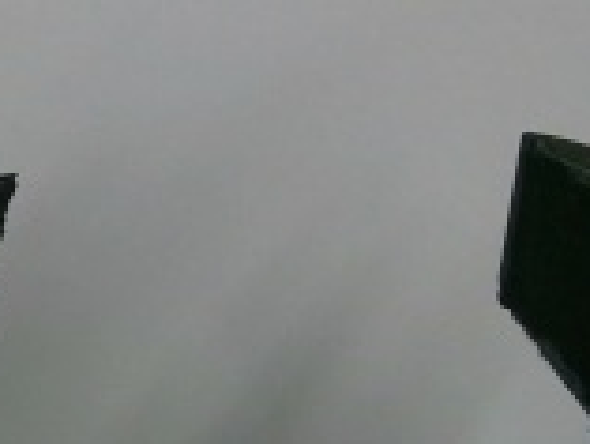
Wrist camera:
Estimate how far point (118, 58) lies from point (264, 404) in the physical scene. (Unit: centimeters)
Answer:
10.0 centimeters
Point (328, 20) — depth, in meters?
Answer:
0.231 meters
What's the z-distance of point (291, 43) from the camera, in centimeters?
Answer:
22.5 centimeters
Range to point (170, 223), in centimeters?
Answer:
19.3 centimeters
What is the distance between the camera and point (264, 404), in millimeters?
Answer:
175 millimeters
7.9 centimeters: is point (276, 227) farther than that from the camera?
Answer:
yes
